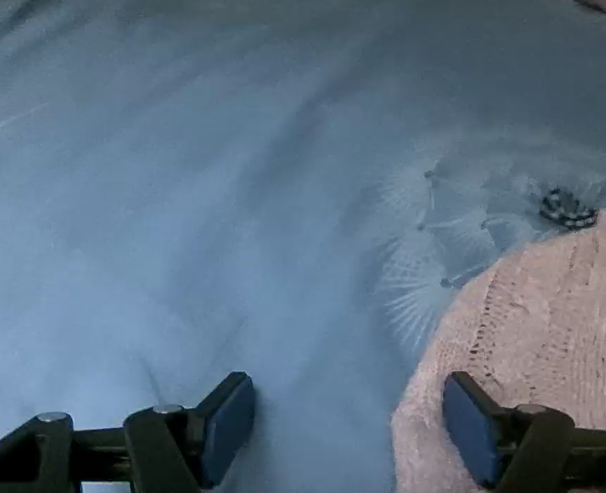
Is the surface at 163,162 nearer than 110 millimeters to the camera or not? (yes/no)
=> No.
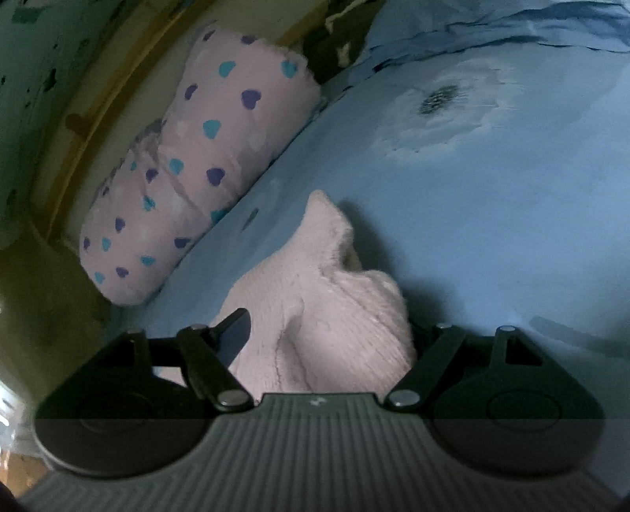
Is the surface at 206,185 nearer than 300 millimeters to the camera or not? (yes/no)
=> No.
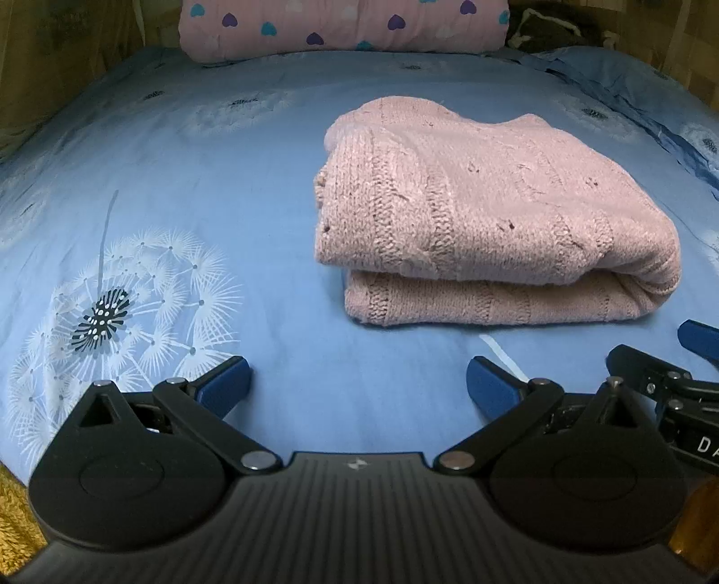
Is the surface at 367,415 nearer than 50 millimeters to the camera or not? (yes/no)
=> No.
